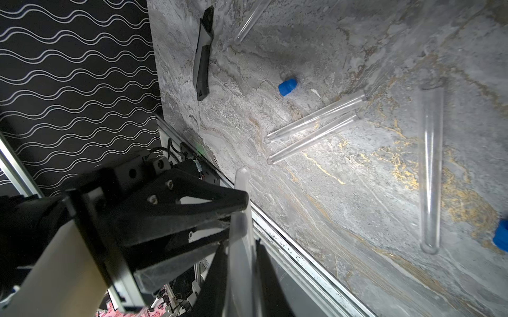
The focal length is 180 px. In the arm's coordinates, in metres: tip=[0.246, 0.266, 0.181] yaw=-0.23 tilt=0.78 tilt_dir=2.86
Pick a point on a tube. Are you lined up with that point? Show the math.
Tube: at (352, 101)
Where the gripper would land if lowered straight down: (352, 155)
Error right in the picture ≈ -0.013 m
Error up in the picture ≈ 0.055 m
Picture right, in the arm's axes = (cos(yaw), sin(yaw)) = (cos(-0.23), sin(-0.23)) = (0.974, -0.228)
Picture up, in the arm's axes = (-sin(yaw), cos(yaw)) = (0.228, 0.974)
Move = error right × picture right + error up × picture up = -0.013 × (0.974, -0.228) + 0.055 × (0.228, 0.974) = (0.000, 0.057) m
New position = tip + move = (0.246, 0.266) + (0.000, 0.057) = (0.246, 0.323) m
Distance to move = √(0.000² + 0.057²) = 0.057 m
Lined up (within 0.02 m)? 0.057 ≥ 0.02, so no
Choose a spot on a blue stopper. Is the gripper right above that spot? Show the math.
Blue stopper: at (286, 87)
Where the gripper would land if lowered straight down: (352, 155)
Error right in the picture ≈ -0.090 m
Error up in the picture ≈ 0.065 m
Picture right, in the arm's axes = (cos(yaw), sin(yaw)) = (cos(-0.23), sin(-0.23)) = (0.974, -0.228)
Picture up, in the arm's axes = (-sin(yaw), cos(yaw)) = (0.228, 0.974)
Move = error right × picture right + error up × picture up = -0.090 × (0.974, -0.228) + 0.065 × (0.228, 0.974) = (-0.073, 0.084) m
New position = tip + move = (0.246, 0.266) + (-0.073, 0.084) = (0.173, 0.350) m
Distance to move = √((-0.073)² + 0.084²) = 0.111 m
Lined up (within 0.02 m)? 0.111 ≥ 0.02, so no
